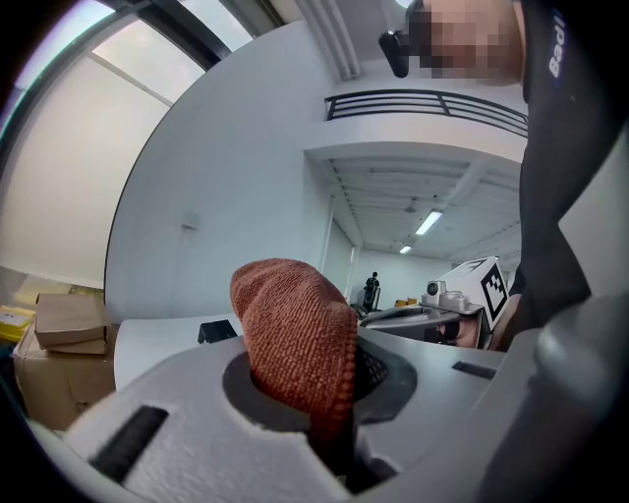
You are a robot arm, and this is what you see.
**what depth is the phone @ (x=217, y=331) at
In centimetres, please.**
Roughly 44.1 cm

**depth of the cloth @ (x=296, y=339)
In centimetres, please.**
Roughly 6.4 cm

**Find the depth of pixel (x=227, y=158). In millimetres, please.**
Roughly 749 mm

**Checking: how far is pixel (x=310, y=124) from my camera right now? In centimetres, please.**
Roughly 140.5 cm

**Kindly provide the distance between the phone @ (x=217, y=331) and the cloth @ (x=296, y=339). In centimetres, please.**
Roughly 56.7 cm

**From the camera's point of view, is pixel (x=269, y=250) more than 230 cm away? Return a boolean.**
False

